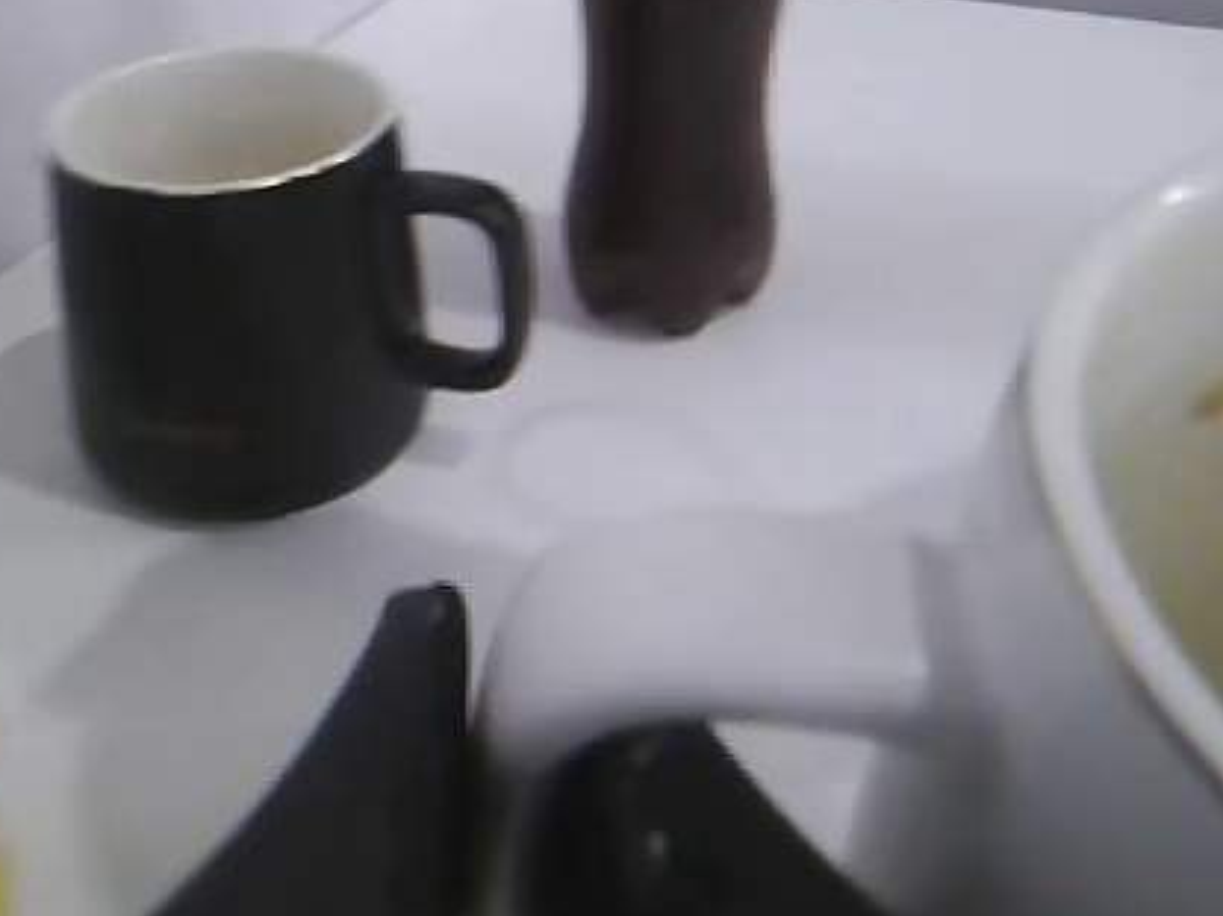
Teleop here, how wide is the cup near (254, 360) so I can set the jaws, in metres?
I'd say 0.106 metres.
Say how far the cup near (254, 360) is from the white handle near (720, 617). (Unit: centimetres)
About 24.3 centimetres.
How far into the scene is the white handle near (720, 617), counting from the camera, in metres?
The depth is 0.088 metres.
